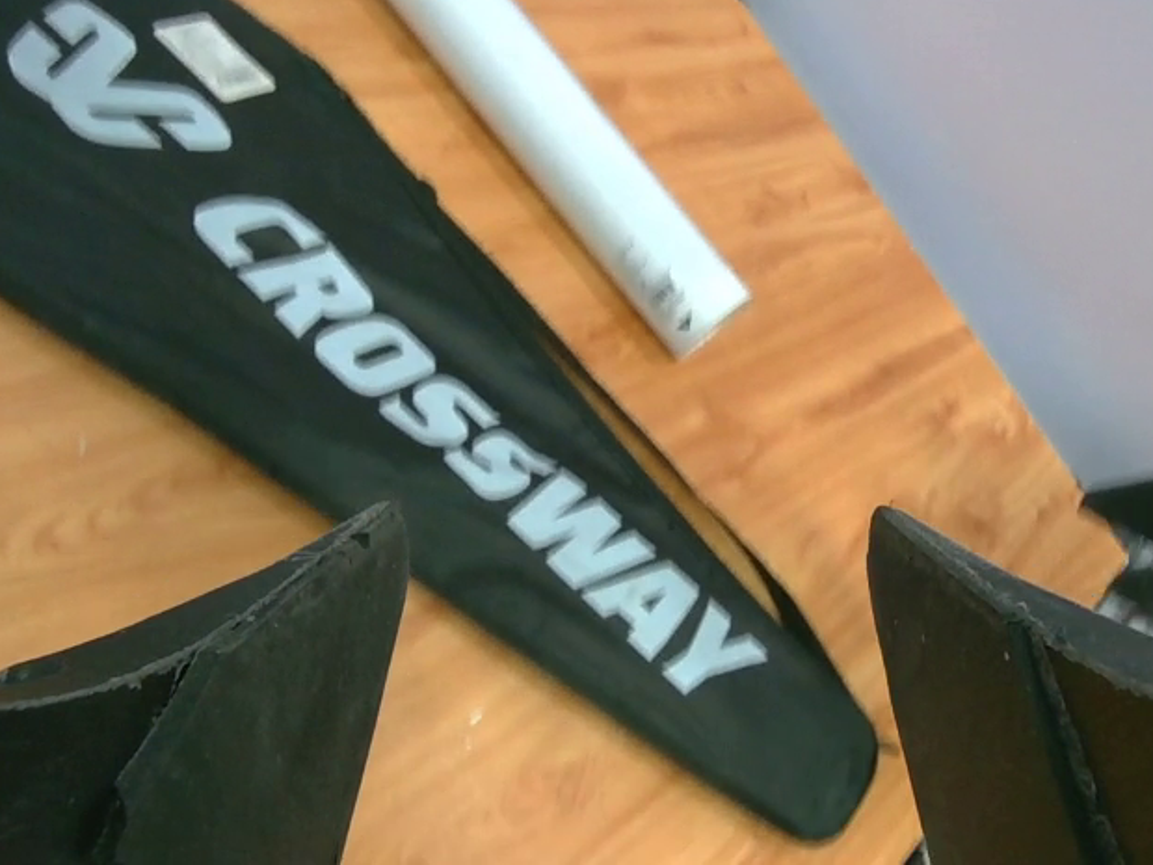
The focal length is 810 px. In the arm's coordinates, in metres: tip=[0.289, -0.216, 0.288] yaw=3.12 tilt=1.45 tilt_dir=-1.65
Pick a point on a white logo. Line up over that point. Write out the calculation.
White logo: pixel (118, 112)
Going straight down, the gripper lands at: (363, 746)
Error right in the picture ≈ -0.183 m
Error up in the picture ≈ 0.285 m
Picture right, in the arm's axes = (cos(yaw), sin(yaw)) = (cos(3.12), sin(3.12)) = (-1.000, 0.022)
Picture up, in the arm's axes = (-sin(yaw), cos(yaw)) = (-0.022, -1.000)
Move = error right * picture right + error up * picture up = -0.183 * (-1.000, 0.022) + 0.285 * (-0.022, -1.000) = (0.177, -0.289) m
New position = tip + move = (0.289, -0.216) + (0.177, -0.289) = (0.466, -0.505) m
Length of the move = sqrt(0.177^2 + (-0.289)^2) = 0.339 m
Lined up before moving (within 0.02 m)? 0.339 >= 0.02, so no
